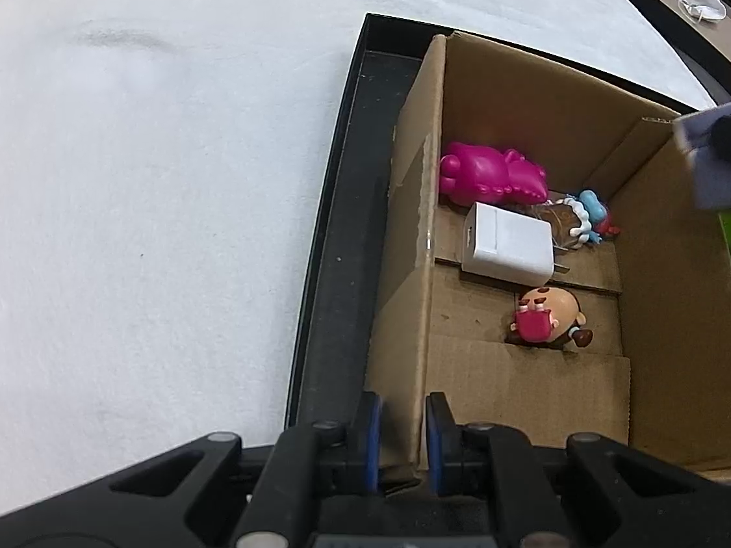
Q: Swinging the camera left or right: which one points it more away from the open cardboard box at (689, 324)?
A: left
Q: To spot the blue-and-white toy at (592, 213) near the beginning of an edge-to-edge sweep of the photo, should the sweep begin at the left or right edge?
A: right
